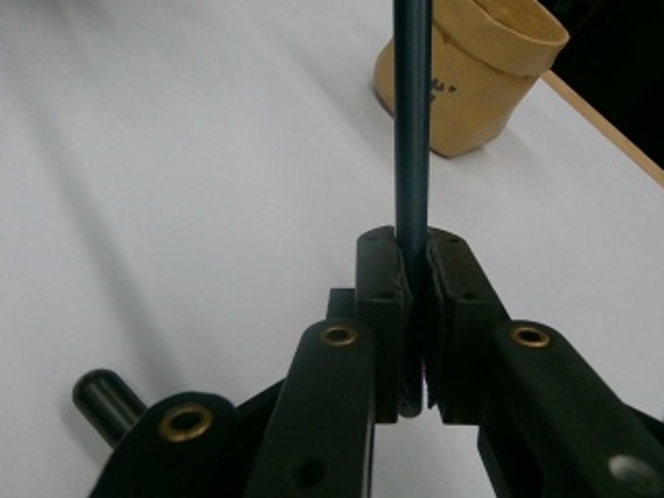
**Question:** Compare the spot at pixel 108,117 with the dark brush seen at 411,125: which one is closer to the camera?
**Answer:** The dark brush seen at 411,125 is nearer the lens.

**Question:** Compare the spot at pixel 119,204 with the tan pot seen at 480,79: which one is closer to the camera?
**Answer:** The spot at pixel 119,204 is nearer the lens.

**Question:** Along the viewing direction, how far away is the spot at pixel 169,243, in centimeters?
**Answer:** 16.5 cm, roughly.

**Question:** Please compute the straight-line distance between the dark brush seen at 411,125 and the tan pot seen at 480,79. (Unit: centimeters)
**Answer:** Approximately 16.3 cm.

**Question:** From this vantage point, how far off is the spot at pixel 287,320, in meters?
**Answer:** Roughly 0.161 m from the viewpoint.

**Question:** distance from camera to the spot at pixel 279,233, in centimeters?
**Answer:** Maybe 18.4 cm.

